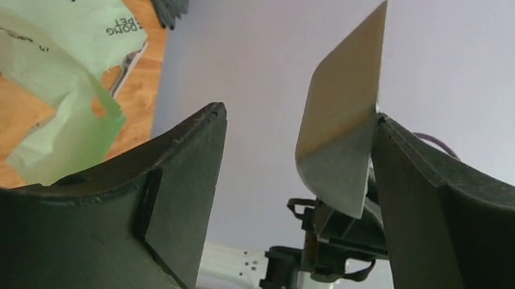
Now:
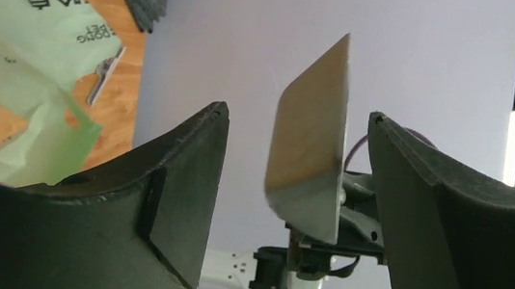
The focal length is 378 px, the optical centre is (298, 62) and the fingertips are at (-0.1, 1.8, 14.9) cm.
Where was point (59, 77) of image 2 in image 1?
[88, 67]
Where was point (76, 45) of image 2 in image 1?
[105, 37]
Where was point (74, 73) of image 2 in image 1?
[102, 64]
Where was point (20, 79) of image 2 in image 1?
[51, 67]
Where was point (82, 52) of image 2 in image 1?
[110, 44]
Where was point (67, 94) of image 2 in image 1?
[95, 84]
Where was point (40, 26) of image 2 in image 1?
[72, 17]
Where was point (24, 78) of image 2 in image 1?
[55, 67]
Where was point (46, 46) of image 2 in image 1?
[78, 37]
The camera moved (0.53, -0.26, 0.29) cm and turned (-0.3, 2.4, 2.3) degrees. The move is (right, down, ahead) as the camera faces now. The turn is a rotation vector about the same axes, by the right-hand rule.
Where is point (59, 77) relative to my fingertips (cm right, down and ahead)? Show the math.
Match in image 1: (88, 67)
Lens distortion: small
Without the rotation = (88, 67) rotated by (0.3, -2.4, -2.3) degrees = (67, 74)
Disparity in x = 67 − 59 = 8 px, too small to triangulate
Estimated depth ≈ 29.1 cm
Right of the camera ≈ -18.6 cm
Down from the camera ≈ 1.2 cm
Offset = (right, down, depth) − fingertips = (-18.6, 1.2, 29.1) − (-0.1, 1.8, 14.9) = (-18.5, -0.6, 14.2) cm
Between the fingers? no
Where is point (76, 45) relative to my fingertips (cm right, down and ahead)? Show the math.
Match in image 1: (105, 37)
Lens distortion: small
Without the rotation = (105, 37) rotated by (0.3, -2.4, -2.3) degrees = (84, 43)
Disparity in x = 84 − 76 = 8 px, too small to triangulate
Estimated depth ≈ 32.4 cm
Right of the camera ≈ -19.2 cm
Down from the camera ≈ -1.4 cm
Offset = (right, down, depth) − fingertips = (-19.2, -1.4, 32.4) − (-0.1, 1.8, 14.9) = (-19.1, -3.2, 17.5) cm
Between the fingers? no
